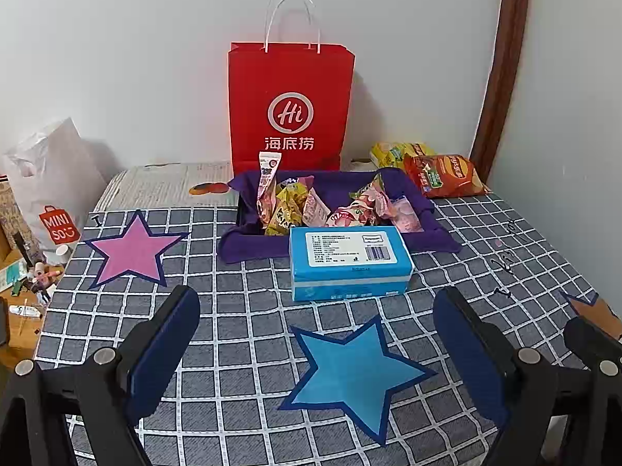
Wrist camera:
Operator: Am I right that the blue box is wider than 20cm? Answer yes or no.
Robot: No.
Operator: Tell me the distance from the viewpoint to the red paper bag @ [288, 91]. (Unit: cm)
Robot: 54.9cm.
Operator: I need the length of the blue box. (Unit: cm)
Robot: 15.7cm.
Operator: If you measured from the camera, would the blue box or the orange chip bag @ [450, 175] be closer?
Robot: The blue box.
